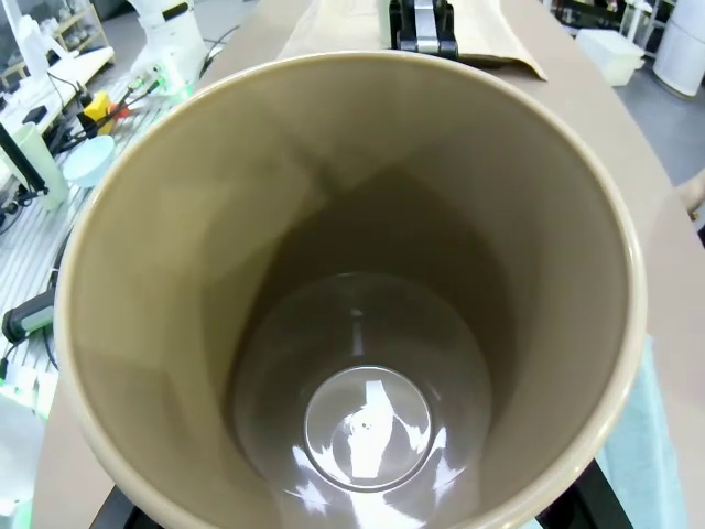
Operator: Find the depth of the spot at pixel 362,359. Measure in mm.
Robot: Roughly 164 millimetres.
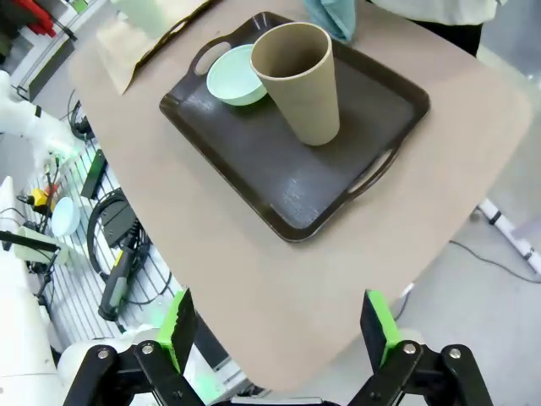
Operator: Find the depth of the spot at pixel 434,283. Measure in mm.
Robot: Roughly 1080 millimetres.
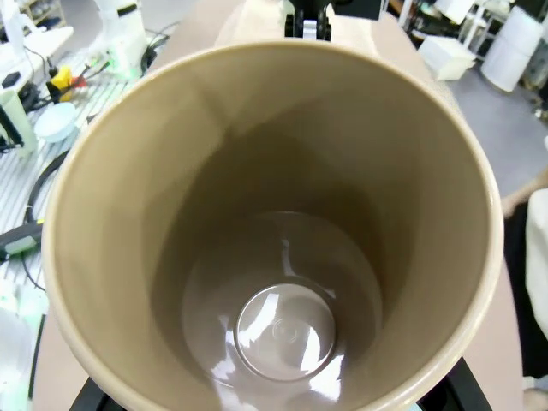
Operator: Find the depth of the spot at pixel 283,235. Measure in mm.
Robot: Roughly 167 millimetres.
